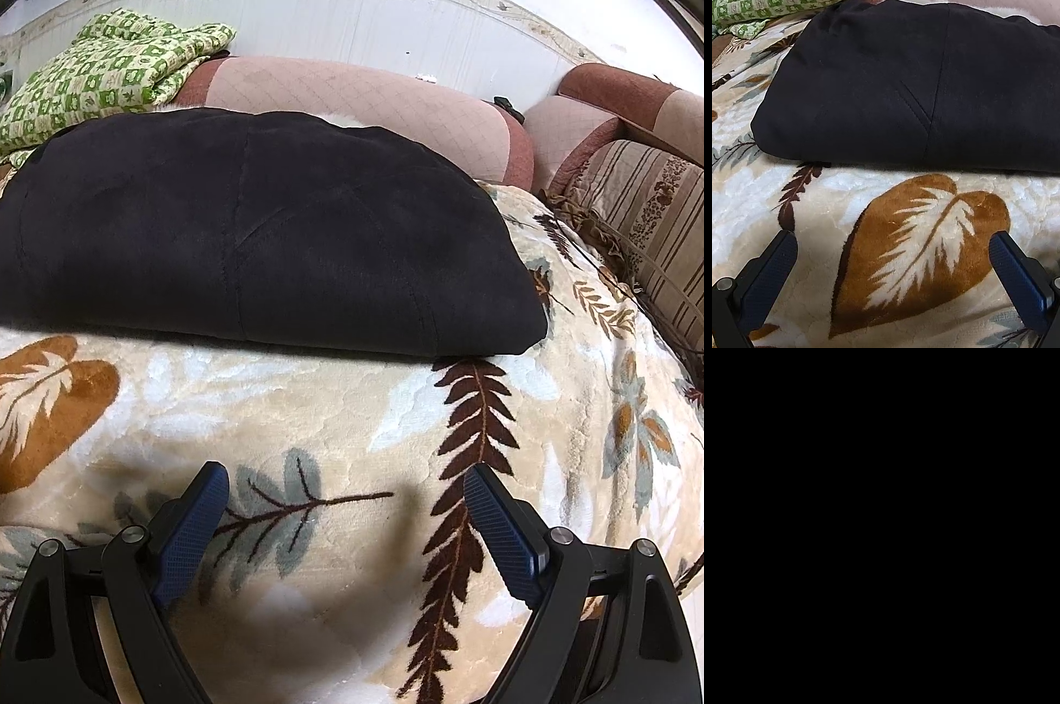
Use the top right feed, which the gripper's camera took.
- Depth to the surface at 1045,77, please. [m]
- That's 0.165 metres.
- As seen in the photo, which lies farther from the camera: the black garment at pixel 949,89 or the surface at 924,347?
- The black garment at pixel 949,89 is the farther one.
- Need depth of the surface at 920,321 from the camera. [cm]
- 13.4 centimetres or so.
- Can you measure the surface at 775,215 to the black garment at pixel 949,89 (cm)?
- Straight line: 17.1 centimetres.
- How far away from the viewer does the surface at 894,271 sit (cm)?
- Looks like 15.6 centimetres.
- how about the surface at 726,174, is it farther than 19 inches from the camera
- No
